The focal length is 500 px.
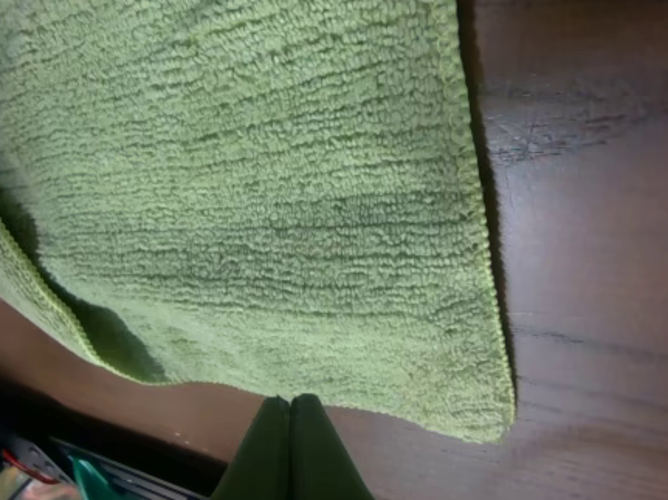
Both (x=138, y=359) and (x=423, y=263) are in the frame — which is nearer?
(x=423, y=263)

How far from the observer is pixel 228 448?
0.26 meters

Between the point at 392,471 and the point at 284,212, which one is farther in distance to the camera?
the point at 392,471

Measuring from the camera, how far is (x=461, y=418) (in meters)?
0.16

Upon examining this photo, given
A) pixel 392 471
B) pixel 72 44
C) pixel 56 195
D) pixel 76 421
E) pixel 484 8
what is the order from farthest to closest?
pixel 76 421 > pixel 392 471 > pixel 56 195 > pixel 72 44 > pixel 484 8

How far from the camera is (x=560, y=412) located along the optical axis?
0.14m

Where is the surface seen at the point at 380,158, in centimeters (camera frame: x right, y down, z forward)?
(1.0, -2.0, 10.9)

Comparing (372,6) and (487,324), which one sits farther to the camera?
(487,324)

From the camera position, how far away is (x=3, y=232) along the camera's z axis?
0.597 ft

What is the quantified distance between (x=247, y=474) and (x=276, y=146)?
76mm

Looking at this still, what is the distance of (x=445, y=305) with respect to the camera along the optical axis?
0.13 meters

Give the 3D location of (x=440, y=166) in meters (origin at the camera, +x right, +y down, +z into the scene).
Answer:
(0.021, -0.017, 0.105)

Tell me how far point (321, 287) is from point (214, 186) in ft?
0.13

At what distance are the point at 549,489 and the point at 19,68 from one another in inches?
8.19

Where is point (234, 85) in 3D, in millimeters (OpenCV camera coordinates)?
(-22, -37, 111)

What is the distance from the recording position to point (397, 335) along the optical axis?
14.3cm

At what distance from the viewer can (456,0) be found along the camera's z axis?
0.09 m

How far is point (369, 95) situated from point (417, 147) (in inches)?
0.57

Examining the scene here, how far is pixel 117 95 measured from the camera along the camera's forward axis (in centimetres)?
12.5

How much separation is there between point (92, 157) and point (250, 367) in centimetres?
9.4

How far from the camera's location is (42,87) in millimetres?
133

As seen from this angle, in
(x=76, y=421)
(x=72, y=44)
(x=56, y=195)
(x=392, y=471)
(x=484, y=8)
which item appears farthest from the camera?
(x=76, y=421)
